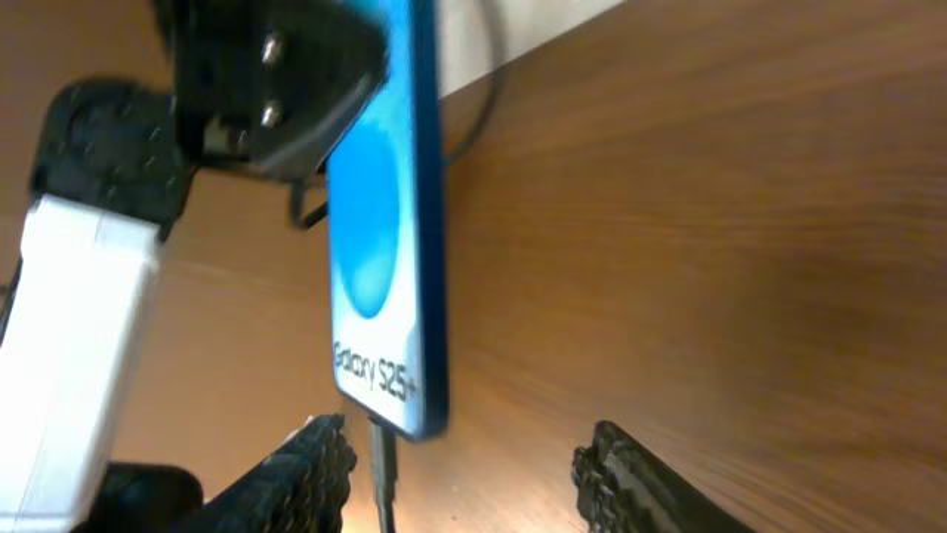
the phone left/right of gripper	left
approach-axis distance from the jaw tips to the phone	0.05 metres
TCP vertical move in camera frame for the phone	up
